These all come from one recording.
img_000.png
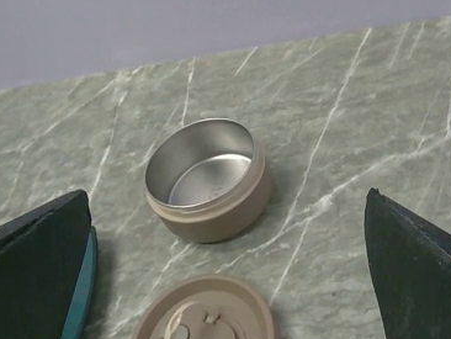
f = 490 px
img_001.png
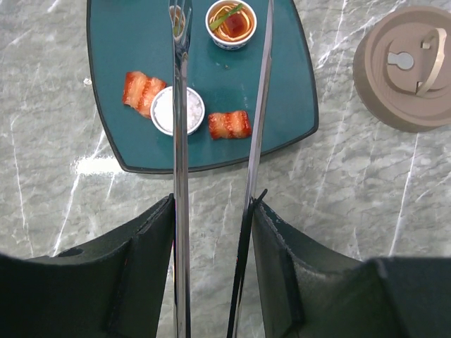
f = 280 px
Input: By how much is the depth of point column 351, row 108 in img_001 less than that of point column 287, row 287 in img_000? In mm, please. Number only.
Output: 131
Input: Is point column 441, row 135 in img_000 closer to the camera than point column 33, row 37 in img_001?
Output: no
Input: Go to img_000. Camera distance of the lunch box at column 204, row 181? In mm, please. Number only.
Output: 488
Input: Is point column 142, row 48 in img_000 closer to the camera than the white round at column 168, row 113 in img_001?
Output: no
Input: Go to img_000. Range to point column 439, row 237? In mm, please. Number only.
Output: 104
